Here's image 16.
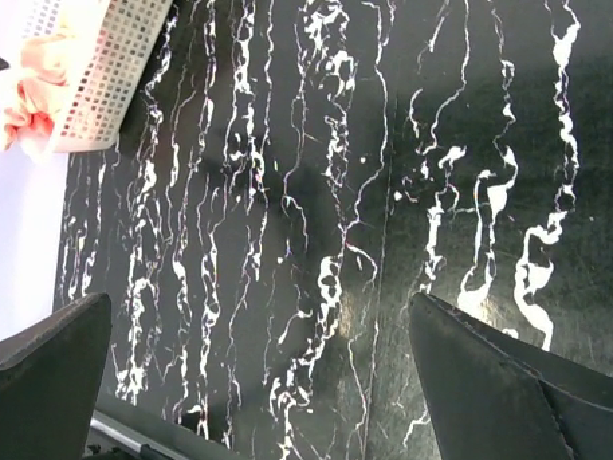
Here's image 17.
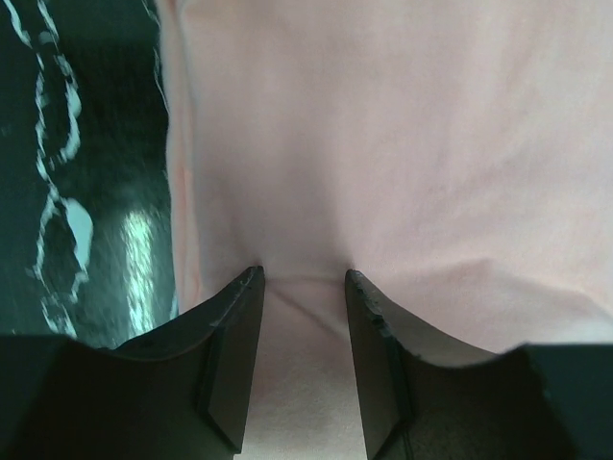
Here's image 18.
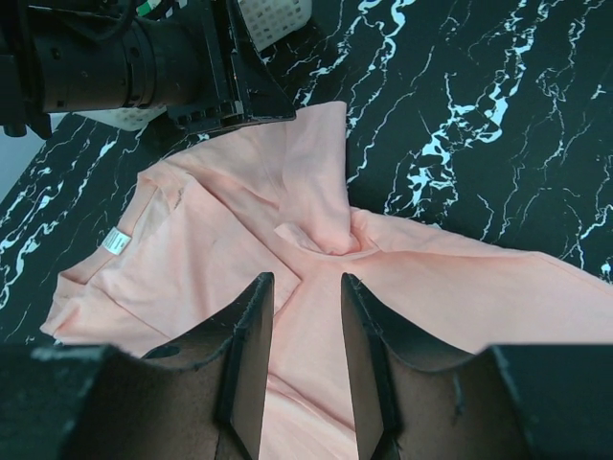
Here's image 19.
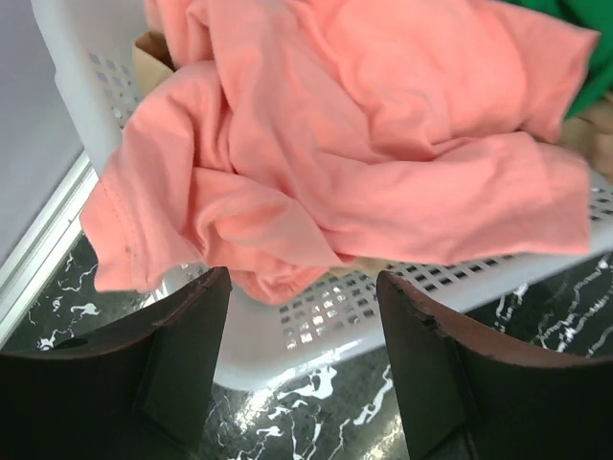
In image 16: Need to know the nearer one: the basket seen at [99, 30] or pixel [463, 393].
pixel [463, 393]
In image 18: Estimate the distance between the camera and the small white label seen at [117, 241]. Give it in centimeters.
42.6 centimetres
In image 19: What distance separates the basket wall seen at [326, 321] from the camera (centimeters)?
23.5 centimetres
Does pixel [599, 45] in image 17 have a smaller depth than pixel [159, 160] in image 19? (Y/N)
Y
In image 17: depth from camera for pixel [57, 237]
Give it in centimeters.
14.3 centimetres
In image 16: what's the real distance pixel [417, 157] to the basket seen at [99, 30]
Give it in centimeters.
40.5 centimetres
